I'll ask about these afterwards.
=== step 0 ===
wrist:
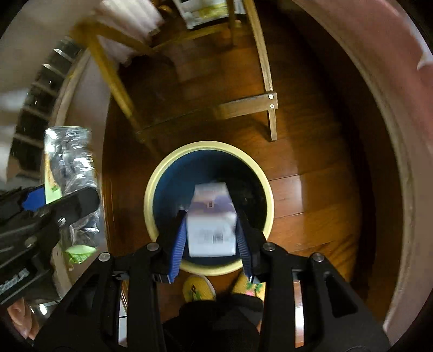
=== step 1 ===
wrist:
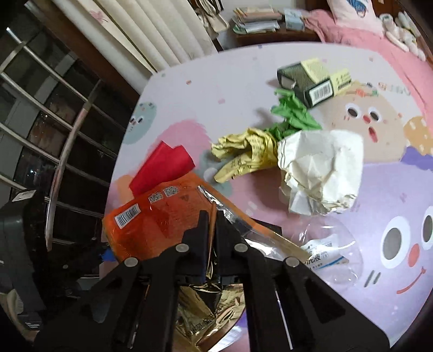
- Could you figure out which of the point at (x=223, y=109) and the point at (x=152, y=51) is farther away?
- the point at (x=152, y=51)
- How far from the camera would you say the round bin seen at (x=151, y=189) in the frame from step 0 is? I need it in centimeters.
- 31.9 cm
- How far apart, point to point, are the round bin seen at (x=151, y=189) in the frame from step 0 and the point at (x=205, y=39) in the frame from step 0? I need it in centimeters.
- 90.5 cm
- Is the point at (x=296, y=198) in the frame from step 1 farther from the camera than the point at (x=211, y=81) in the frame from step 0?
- no
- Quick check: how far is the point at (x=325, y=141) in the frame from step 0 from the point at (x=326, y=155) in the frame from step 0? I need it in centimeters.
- 5.0 cm
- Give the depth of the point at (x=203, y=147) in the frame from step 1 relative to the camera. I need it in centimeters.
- 28.7 cm
